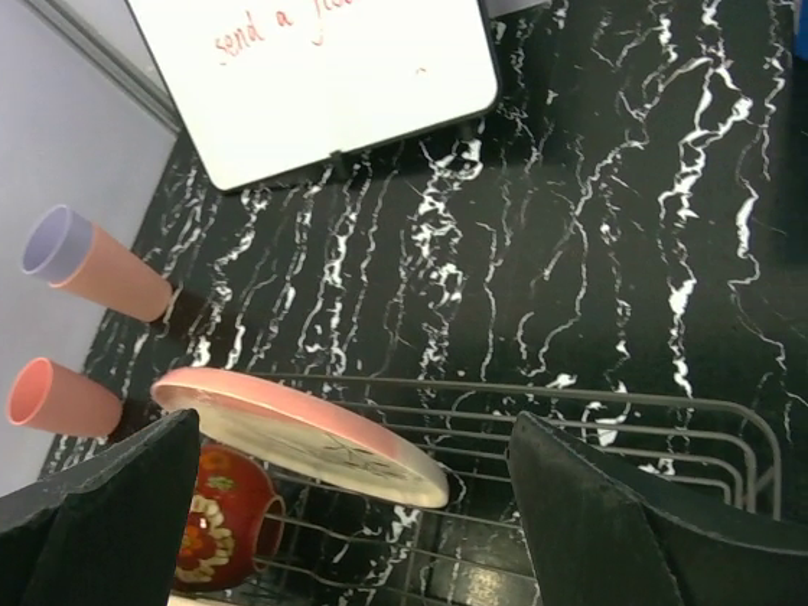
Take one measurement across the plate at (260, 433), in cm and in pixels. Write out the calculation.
True size ~ 18.2 cm
Edges: (158, 380), (446, 486)
Apparent size = sqrt((446 - 158)**2 + (486 - 380)**2) = 307 px
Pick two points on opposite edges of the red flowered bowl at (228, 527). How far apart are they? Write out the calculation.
True size ~ 9.5 cm
Edges: (220, 589), (248, 459)
Apparent size = sqrt((248 - 220)**2 + (589 - 459)**2) = 133 px
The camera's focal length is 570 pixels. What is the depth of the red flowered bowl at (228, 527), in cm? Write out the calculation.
Depth = focal length * true size / apparent size = 570 * 9.5 / 133 = 40.7 cm
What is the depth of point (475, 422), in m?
0.444
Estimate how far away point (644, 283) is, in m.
0.416
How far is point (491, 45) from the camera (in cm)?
48.2
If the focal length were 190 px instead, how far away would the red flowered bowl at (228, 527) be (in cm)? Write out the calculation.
Depth = focal length * true size / apparent size = 190 * 9.5 / 133 = 13.6 cm
